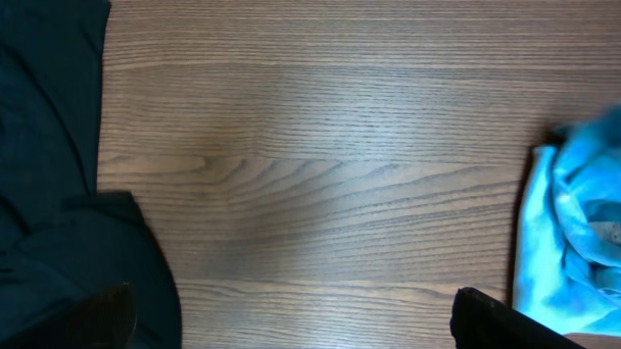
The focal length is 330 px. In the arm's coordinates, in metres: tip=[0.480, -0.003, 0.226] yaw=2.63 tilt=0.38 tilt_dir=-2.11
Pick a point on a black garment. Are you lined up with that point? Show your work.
Black garment: at (61, 244)
Spot straight below the gripper: (292, 201)
Offset right in the picture ≈ -0.221 m
Offset up in the picture ≈ -0.043 m
Picture right, in the arm's axes = (cos(yaw), sin(yaw)) = (cos(2.63), sin(2.63)) = (-0.872, 0.490)
Picture up, in the arm's axes = (-sin(yaw), cos(yaw)) = (-0.490, -0.872)
Move = offset right × picture right + offset up × picture up = -0.221 × (-0.872, 0.490) + (-0.043) × (-0.490, -0.872) = (0.214, -0.071) m
New position = tip + move = (0.480, -0.003) + (0.214, -0.071) = (0.694, -0.074) m
Length of the move = √(0.214² + (-0.071)²) = 0.225 m
Lined up (within 0.02 m)? 0.225 ≥ 0.02, so no
